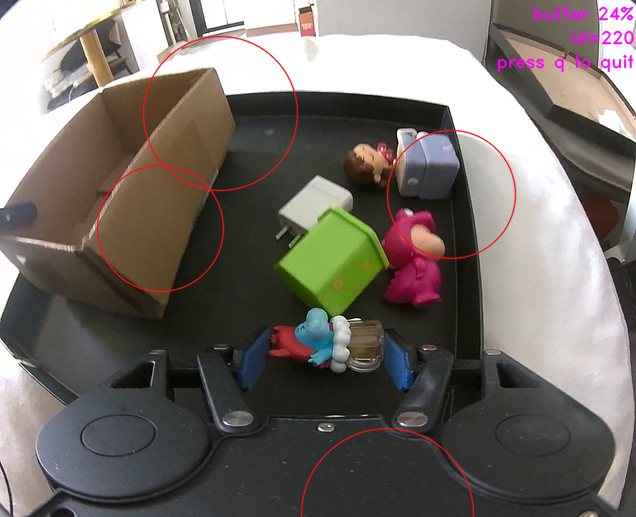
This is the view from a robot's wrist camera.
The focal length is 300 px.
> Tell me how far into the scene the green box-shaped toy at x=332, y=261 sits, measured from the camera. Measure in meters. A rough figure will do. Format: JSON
{"result_m": 0.16}
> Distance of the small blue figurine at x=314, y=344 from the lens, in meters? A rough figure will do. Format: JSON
{"result_m": 0.12}
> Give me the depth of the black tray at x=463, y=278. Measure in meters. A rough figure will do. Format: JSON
{"result_m": 0.18}
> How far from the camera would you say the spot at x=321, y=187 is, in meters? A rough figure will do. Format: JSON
{"result_m": 0.22}
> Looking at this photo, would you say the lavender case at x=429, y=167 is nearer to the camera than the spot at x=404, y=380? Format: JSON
{"result": false}
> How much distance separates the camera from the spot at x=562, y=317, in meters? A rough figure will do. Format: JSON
{"result_m": 0.16}
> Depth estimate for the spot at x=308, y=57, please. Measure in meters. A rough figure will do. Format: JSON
{"result_m": 0.45}
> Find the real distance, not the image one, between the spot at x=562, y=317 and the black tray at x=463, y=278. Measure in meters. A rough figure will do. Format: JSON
{"result_m": 0.09}
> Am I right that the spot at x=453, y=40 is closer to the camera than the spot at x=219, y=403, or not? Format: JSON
{"result": false}
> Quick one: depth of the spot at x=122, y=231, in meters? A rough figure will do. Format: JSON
{"result_m": 0.13}
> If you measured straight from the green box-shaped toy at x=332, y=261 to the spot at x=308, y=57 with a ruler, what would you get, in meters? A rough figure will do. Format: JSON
{"result_m": 0.47}
